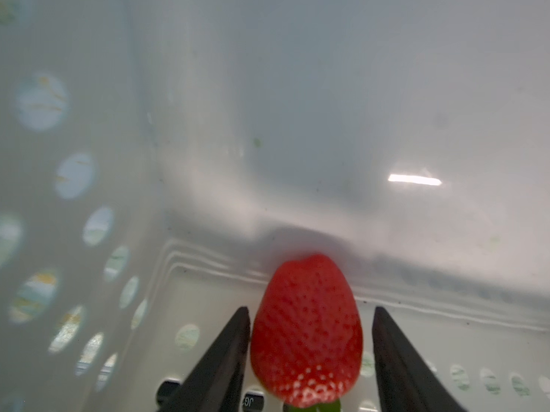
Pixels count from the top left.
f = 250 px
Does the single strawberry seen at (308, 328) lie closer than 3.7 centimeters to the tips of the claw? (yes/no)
Yes
